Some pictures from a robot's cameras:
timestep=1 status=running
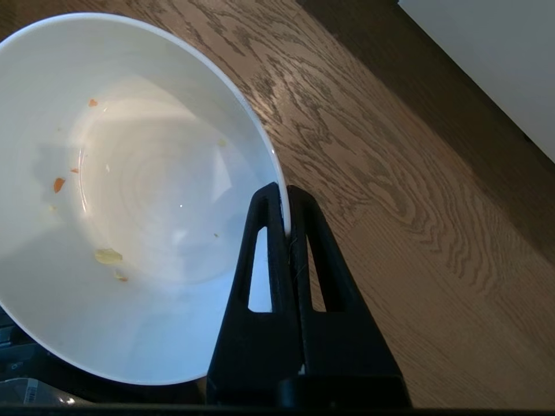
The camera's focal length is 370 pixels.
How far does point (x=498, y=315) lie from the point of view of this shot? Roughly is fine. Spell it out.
seventy-five centimetres

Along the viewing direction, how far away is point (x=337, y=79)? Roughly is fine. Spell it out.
sixty-one centimetres

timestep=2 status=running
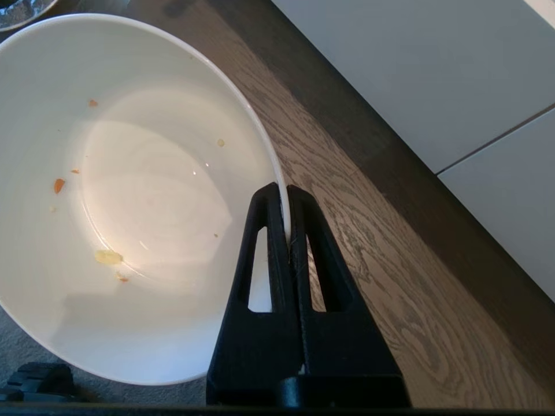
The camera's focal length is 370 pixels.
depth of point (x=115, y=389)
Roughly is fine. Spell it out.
fifty-eight centimetres

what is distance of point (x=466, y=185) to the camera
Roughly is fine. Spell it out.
fifty-seven centimetres

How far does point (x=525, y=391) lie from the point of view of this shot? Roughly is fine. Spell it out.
sixty-seven centimetres

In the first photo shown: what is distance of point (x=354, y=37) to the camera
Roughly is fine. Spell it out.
sixty centimetres

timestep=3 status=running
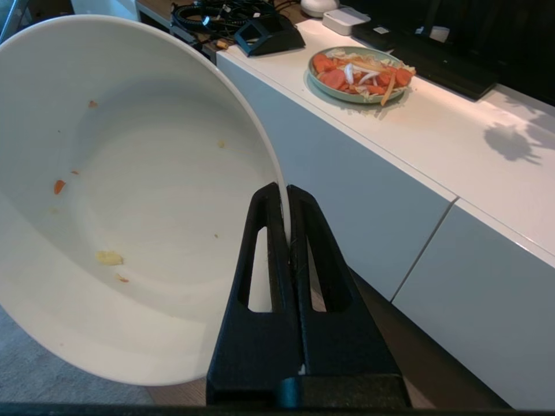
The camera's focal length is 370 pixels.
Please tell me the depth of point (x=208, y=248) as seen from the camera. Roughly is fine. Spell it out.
eighteen centimetres

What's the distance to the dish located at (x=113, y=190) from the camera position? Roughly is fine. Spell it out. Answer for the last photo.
seventeen centimetres

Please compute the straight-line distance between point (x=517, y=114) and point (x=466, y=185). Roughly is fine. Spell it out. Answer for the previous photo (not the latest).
seventeen centimetres

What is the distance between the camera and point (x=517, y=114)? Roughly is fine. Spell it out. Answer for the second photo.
forty-two centimetres

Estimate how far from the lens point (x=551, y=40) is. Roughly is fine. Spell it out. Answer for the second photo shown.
thirty-four centimetres

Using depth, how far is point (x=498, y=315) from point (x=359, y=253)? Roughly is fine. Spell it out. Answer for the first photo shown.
thirty-two centimetres

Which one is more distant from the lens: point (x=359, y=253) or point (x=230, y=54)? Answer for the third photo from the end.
point (x=359, y=253)

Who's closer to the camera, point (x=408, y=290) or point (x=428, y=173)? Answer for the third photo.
point (x=428, y=173)

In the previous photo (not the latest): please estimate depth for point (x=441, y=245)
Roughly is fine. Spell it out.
seventy-one centimetres

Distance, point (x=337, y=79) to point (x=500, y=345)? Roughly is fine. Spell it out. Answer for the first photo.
sixty-one centimetres

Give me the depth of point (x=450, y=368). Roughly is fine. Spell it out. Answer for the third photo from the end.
seventy-six centimetres

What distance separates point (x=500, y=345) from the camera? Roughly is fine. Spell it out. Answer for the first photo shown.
seventy-seven centimetres

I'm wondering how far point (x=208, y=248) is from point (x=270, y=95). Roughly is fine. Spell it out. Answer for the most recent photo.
sixty-one centimetres

